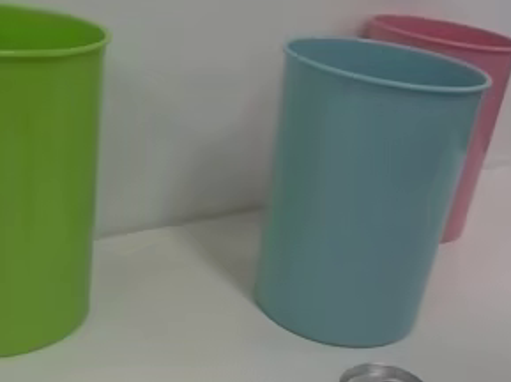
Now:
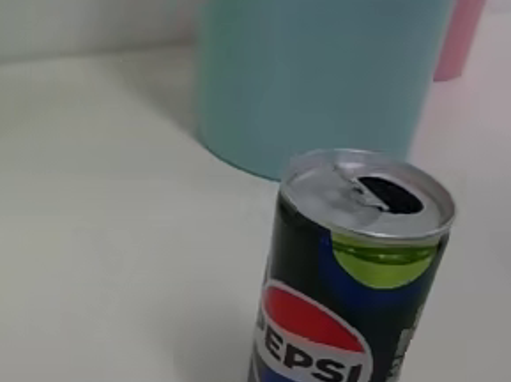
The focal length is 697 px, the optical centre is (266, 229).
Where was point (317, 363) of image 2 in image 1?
out of view
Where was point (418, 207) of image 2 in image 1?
out of view
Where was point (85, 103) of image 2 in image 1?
[173, 272]
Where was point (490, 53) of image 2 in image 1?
[485, 211]
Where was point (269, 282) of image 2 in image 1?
out of view
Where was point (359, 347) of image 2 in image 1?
out of view
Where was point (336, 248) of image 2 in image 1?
out of view
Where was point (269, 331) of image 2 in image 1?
out of view
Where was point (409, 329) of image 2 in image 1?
out of view
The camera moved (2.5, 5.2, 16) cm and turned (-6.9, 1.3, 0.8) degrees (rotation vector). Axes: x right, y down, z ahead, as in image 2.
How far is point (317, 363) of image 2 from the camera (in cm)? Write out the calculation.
Match in image 1: out of view, so can't triangulate
Estimated depth ≈ 20.8 cm
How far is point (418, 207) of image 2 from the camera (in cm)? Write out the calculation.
Match in image 1: out of view, so can't triangulate
Estimated depth ≈ 20.4 cm
